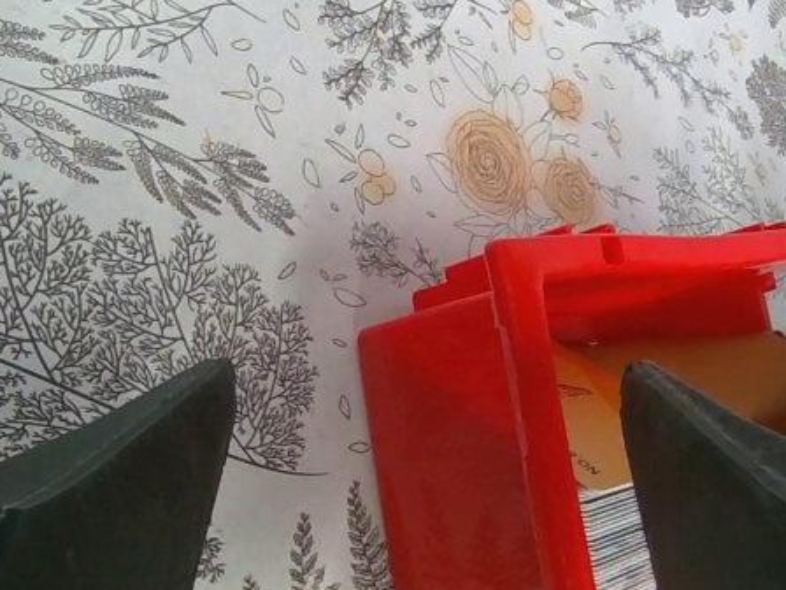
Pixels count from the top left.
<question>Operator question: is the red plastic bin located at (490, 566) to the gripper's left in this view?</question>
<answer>no</answer>
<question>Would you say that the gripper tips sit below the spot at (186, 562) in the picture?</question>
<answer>no</answer>
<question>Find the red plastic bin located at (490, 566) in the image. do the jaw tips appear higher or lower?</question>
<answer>higher</answer>
